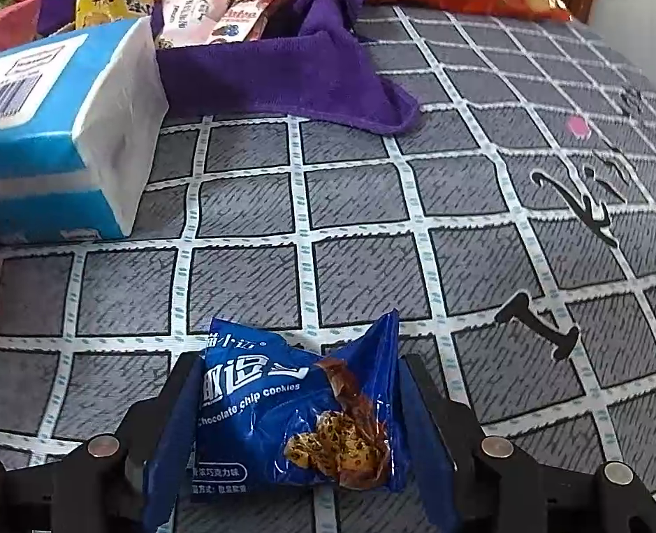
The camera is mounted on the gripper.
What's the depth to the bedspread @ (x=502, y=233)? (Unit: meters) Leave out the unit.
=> 0.153
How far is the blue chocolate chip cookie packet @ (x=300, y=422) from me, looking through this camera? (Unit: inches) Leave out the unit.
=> 3.8
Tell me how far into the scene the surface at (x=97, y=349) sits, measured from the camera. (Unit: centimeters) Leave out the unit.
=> 12.5
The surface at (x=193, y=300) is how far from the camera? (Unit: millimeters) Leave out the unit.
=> 137
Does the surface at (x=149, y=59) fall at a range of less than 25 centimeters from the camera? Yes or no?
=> Yes.
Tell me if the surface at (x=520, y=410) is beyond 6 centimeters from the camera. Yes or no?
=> Yes.
